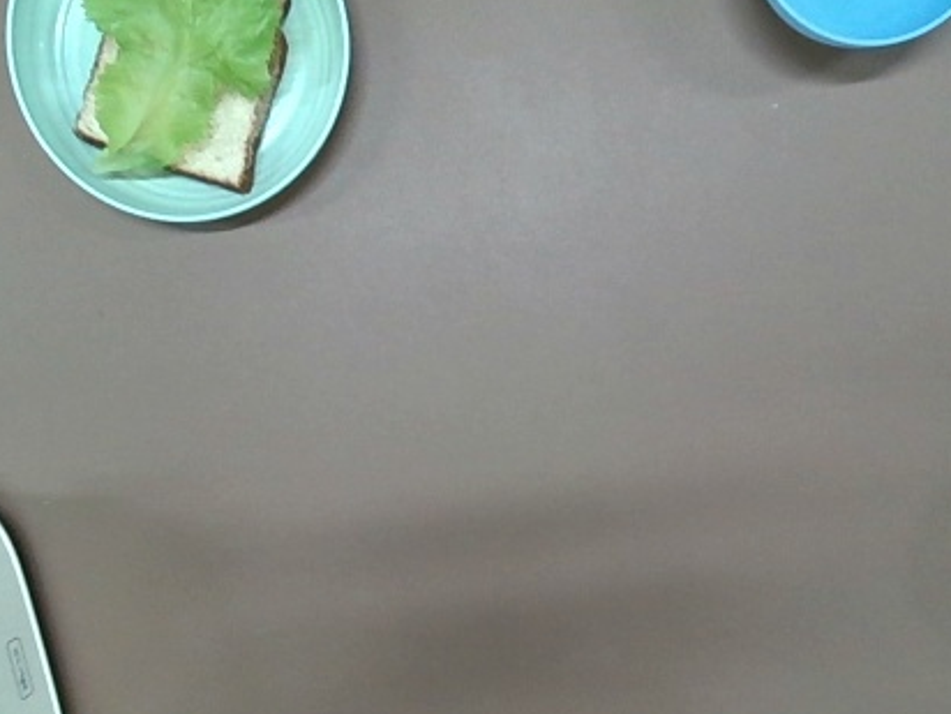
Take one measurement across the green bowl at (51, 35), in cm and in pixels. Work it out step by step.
Physical size ≈ 20.5 cm
Opposite edges: (8, 43), (349, 43)
Size in pixels = 349 - 8 = 341 px
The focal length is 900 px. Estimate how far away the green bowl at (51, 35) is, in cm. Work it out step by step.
Distance from the camera = focal length × physical size / size in pixels = 900 × 20.5 / 341 = 54.1 cm
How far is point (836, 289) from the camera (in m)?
0.553
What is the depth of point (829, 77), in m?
0.538
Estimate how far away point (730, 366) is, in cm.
56.0
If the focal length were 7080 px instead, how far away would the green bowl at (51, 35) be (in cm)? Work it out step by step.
Distance from the camera = focal length × physical size / size in pixels = 7080 × 20.5 / 341 = 425.6 cm
